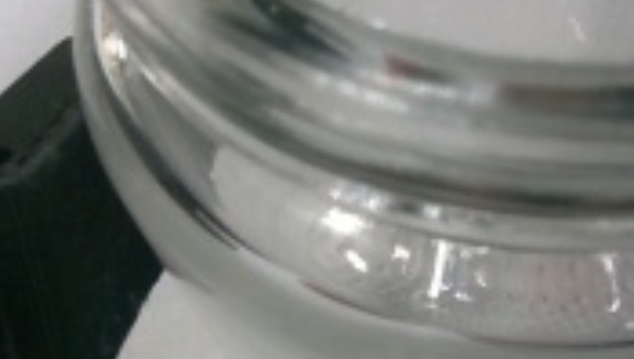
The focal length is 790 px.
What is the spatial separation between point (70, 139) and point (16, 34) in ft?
0.52

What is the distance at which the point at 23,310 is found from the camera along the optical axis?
79 mm

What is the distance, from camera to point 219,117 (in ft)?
0.27

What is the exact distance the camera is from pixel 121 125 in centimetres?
8.5

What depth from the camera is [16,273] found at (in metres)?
0.08

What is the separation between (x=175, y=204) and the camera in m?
0.08

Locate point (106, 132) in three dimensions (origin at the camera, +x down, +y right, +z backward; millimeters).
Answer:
(-5, -21, -84)

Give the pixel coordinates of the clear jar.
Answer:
(541, 114)

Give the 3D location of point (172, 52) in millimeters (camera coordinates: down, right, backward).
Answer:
(-13, -15, -84)

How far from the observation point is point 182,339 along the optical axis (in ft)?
0.60

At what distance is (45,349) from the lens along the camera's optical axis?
8.1cm

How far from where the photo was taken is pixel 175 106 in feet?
0.28
